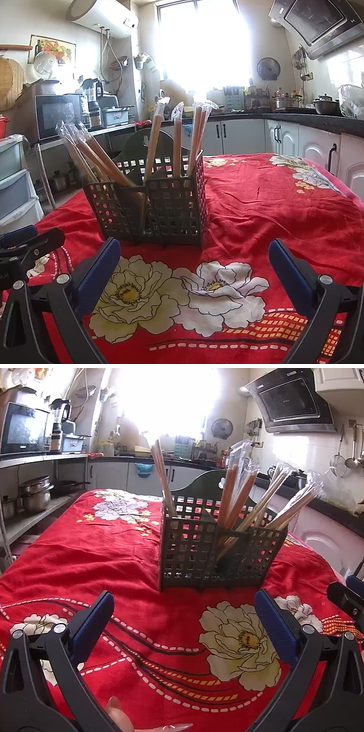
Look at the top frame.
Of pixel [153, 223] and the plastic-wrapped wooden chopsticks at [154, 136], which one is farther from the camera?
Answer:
pixel [153, 223]
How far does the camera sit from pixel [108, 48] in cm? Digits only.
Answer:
155
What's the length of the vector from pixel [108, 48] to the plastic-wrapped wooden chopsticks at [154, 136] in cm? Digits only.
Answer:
214
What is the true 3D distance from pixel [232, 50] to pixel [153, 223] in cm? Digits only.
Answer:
246
